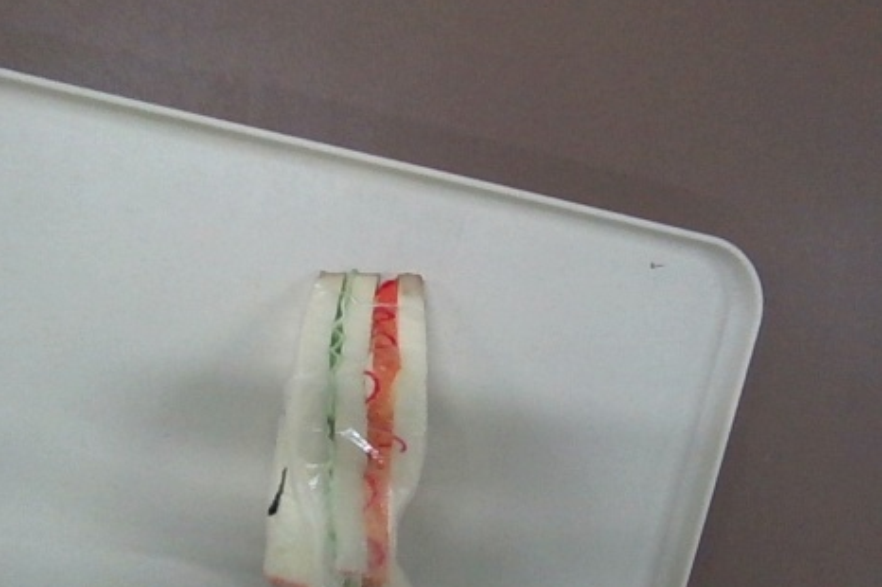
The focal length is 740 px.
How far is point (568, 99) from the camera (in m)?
0.321
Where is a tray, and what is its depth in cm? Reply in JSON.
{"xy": [53, 334], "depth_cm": 31.0}
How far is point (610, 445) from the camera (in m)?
0.351
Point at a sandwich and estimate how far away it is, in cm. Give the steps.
Pixel: (351, 457)
Endpoints: (277, 441), (424, 455)
Size in pixels = √((424 − 277)² + (455 − 441)²) = 148 px
Real size ≈ 5.8 cm
Depth = focal length × real size / size in pixels = 740 × 5.8 / 148 = 29.0 cm
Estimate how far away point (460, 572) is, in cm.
35.3
